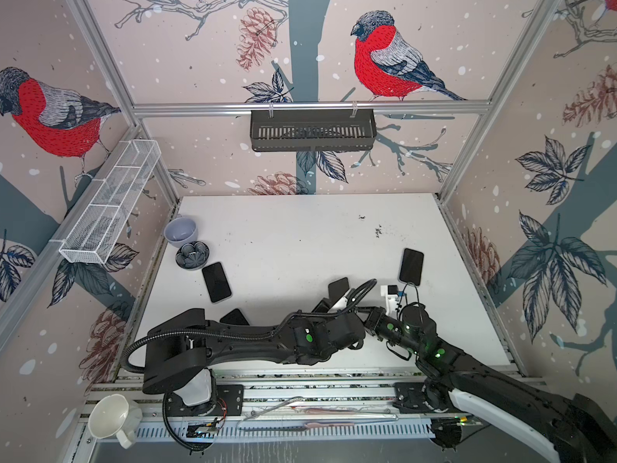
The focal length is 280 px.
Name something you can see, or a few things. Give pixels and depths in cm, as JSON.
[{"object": "black phone right side", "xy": [411, 268], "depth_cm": 98.8}, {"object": "black phone", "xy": [219, 288], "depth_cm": 95.8}, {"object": "black phone", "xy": [235, 316], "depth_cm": 89.4}, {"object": "aluminium front rail", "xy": [356, 406], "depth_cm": 73.7}]
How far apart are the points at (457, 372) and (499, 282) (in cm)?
51.1
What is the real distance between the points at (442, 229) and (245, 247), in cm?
79.6
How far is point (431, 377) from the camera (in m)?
0.620
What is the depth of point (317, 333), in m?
0.595
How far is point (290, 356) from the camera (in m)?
0.528
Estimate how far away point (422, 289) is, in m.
0.972
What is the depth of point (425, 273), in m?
1.003
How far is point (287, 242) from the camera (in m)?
1.098
